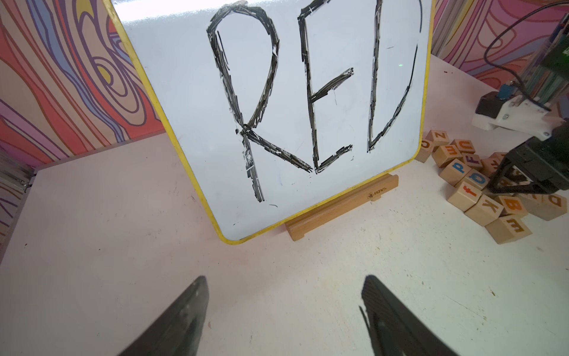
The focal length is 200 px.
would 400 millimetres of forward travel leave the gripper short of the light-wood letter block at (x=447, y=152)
nope

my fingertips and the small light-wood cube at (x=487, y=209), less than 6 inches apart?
nope

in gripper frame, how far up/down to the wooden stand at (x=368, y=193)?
7.0 centimetres down

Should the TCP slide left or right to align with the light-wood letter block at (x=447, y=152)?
right

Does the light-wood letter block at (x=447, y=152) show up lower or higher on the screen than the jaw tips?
higher

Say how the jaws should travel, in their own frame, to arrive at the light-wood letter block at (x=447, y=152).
30.7 centimetres to the right, 4.6 centimetres down and 29.2 centimetres forward

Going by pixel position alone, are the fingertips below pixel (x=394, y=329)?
nope

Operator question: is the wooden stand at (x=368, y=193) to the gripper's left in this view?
nope

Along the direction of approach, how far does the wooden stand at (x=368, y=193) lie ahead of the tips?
about 19.4 centimetres

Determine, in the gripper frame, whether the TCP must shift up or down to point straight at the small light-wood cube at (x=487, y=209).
down

